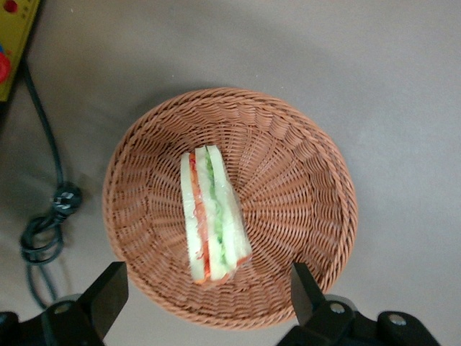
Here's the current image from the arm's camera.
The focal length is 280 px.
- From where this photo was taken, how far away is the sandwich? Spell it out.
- Twenty-eight centimetres.
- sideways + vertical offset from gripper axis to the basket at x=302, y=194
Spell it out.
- Right by ten centimetres / up by zero centimetres.
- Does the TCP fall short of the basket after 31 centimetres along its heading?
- Nope.
